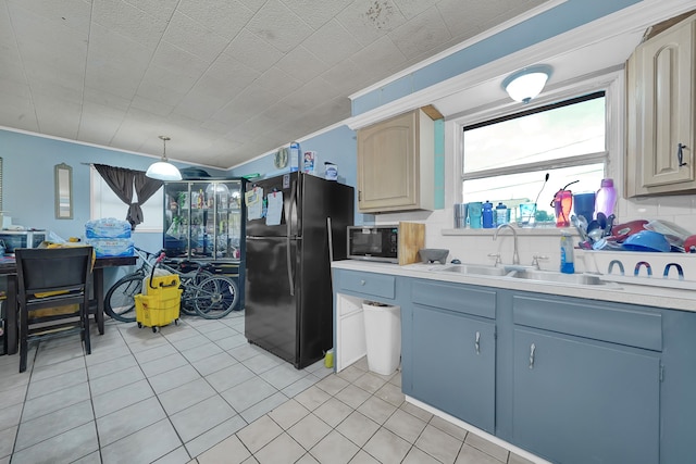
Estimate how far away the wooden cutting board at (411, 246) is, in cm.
202.9
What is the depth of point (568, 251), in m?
1.489
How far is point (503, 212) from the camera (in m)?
1.897
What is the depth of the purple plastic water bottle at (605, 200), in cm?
148.9
